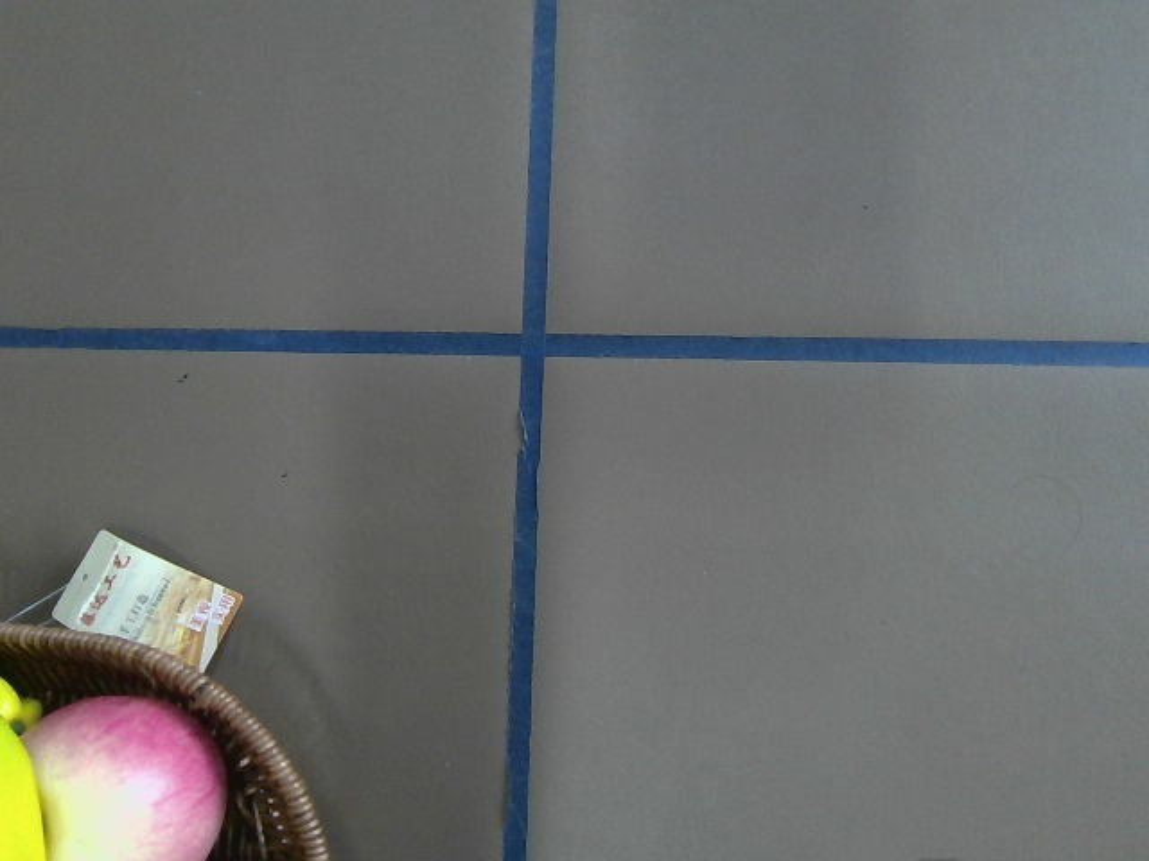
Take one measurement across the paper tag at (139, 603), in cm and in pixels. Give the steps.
Physical size ~ 7.0 cm
Edges: (76, 574), (219, 640)
Size in the image = sqrt((219 - 76)**2 + (640 - 574)**2) = 157 px
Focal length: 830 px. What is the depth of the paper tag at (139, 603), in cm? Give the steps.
Distance from the camera = focal length * physical size / size in the image = 830 * 7.0 / 157 = 37.0 cm
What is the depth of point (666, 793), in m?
0.349
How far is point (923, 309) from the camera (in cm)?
34.7
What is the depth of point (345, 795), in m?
0.360
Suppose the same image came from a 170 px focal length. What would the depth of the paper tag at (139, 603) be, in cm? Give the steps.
Distance from the camera = focal length * physical size / size in the image = 170 * 7.0 / 157 = 7.6 cm
